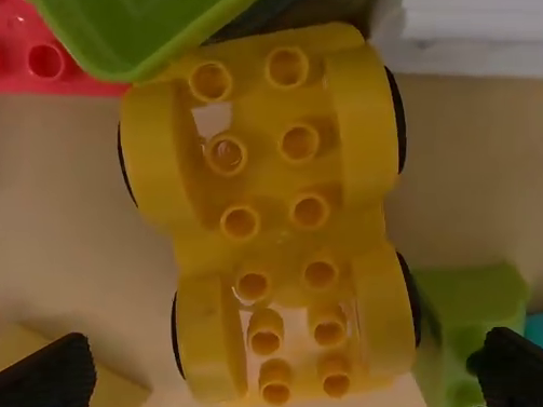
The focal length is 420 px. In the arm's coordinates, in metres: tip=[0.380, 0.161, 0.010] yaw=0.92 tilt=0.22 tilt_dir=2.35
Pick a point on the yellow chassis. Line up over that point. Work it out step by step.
Yellow chassis: pixel (283, 225)
Where the gripper would land: (286, 331)
Error right in the picture ≈ 0.000 m
Error up in the picture ≈ 0.028 m
Picture right, in the arm's axes = (cos(yaw), sin(yaw)) = (cos(0.92), sin(0.92)) = (0.606, 0.796)
Picture up, in the arm's axes = (-sin(yaw), cos(yaw)) = (-0.796, 0.606)
Move = error right * picture right + error up * picture up = 0.000 * (0.606, 0.796) + 0.028 * (-0.796, 0.606) = (-0.022, 0.017) m
New position = tip + move = (0.380, 0.161) + (-0.022, 0.017) = (0.358, 0.178) m
Distance to move = sqrt((-0.022)^2 + 0.017^2) = 0.028 m
Lined up to begin with (within 0.02 m)? 0.028 >= 0.02, so no
